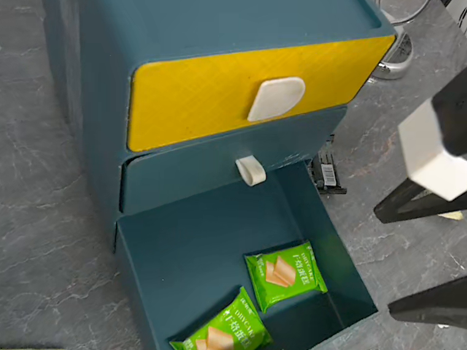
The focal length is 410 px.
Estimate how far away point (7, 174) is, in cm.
36.0
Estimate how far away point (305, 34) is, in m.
0.251
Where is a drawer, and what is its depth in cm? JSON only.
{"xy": [189, 169], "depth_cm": 29.0}
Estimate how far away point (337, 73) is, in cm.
29.1
